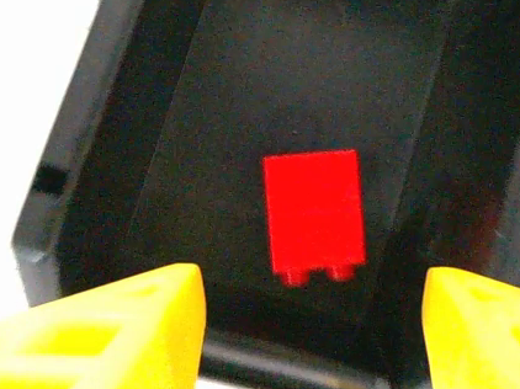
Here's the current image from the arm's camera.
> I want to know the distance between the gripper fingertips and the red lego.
The red lego lies roughly 65 millimetres from the fingertips.
